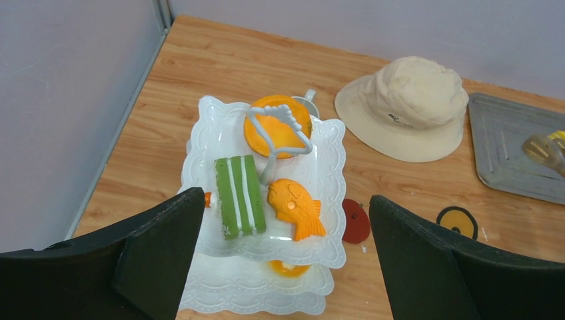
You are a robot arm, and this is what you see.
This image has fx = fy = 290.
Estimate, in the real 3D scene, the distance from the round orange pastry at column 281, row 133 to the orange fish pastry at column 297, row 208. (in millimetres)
The distance separating the round orange pastry at column 281, row 133 and the orange fish pastry at column 297, row 208 is roughly 66 mm.
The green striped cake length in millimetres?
At its longest, the green striped cake measures roughly 65 mm.
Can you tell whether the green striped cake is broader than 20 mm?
yep
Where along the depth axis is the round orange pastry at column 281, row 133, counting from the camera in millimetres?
Looking through the camera, the round orange pastry at column 281, row 133 is about 251 mm away.
